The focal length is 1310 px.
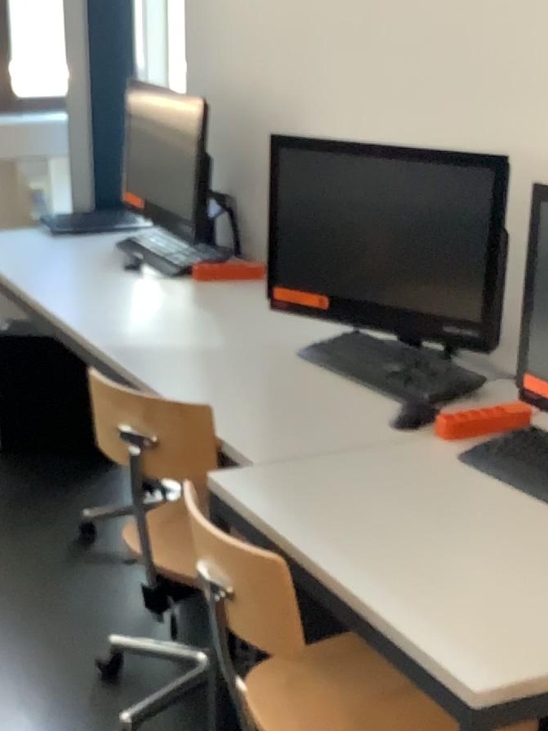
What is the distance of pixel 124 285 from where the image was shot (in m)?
3.58

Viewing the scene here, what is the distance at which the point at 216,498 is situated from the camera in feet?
7.10

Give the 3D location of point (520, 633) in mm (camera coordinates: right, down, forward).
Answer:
(328, 355, 1727)

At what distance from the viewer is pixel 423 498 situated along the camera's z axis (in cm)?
217

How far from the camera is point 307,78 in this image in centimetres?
346

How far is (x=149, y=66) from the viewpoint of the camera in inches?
182

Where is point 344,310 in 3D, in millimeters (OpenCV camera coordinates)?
(155, -120, 2929)

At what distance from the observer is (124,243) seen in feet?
13.5

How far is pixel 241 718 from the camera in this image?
2275mm

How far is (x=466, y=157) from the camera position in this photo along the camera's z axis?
110 inches

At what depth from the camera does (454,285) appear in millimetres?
2746

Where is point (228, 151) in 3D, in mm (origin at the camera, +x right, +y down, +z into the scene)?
(-135, -622, 3902)
